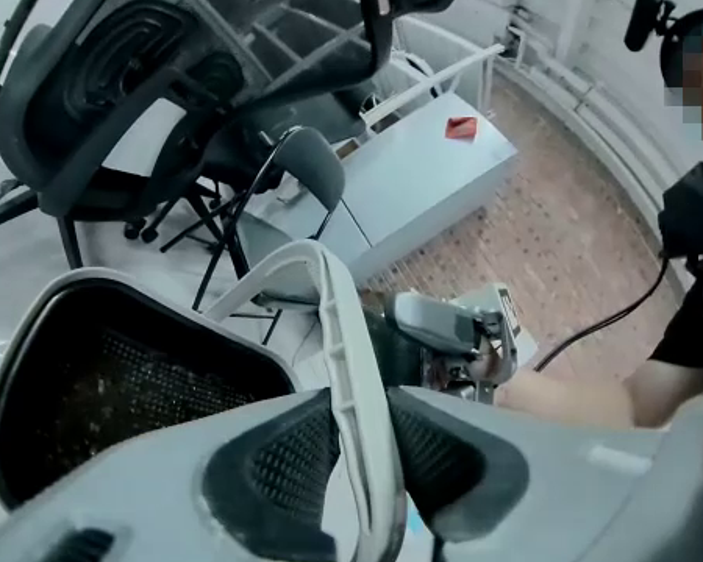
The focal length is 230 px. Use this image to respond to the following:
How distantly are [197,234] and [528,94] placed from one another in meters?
2.677

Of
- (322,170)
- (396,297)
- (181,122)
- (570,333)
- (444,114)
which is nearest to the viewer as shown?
(396,297)

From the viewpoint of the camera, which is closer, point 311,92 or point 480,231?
point 311,92

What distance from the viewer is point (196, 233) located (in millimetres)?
1074

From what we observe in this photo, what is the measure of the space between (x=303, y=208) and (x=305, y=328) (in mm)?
768

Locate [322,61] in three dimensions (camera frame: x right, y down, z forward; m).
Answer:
(-0.057, -0.402, 0.334)

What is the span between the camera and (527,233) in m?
1.331

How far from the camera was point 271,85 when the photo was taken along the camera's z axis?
1.249 feet

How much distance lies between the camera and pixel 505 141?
882 millimetres

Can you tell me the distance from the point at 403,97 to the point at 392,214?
26.18 inches

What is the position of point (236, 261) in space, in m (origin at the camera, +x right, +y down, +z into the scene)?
(-0.343, -0.057, 0.668)

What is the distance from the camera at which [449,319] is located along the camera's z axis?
0.512 feet

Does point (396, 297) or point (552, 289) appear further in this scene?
point (552, 289)

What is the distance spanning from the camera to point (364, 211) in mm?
1101

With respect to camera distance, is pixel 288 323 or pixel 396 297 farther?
pixel 288 323

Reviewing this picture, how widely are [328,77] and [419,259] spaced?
1.337 metres

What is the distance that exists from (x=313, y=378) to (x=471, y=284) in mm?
1130

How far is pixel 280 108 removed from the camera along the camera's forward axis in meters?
1.012

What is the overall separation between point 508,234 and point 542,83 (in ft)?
4.209

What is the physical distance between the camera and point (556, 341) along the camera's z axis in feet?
3.937

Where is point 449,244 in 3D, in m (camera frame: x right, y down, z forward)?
(0.667, -0.250, 1.523)

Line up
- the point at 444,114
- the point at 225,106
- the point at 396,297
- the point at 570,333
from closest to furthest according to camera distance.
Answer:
the point at 396,297, the point at 225,106, the point at 444,114, the point at 570,333

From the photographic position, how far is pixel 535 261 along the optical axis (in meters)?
1.300
